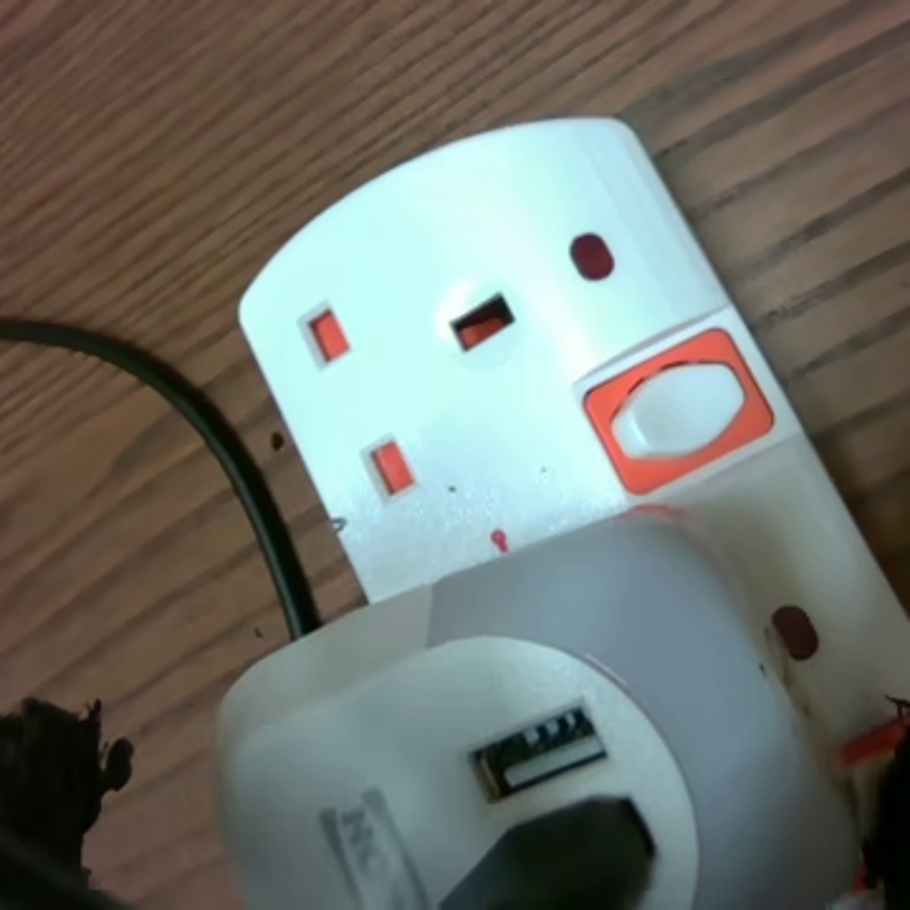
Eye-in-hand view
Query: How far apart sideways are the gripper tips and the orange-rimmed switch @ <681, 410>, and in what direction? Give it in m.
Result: right: 0.024 metres
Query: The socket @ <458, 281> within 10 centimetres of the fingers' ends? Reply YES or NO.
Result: YES
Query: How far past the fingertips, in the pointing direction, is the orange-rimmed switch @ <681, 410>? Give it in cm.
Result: roughly 2.8 centimetres
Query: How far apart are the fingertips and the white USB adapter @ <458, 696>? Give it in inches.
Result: roughly 0.7 inches
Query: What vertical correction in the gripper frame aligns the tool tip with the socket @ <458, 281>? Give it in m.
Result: up: 0.045 metres
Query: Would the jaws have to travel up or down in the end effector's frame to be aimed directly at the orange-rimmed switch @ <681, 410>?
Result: up
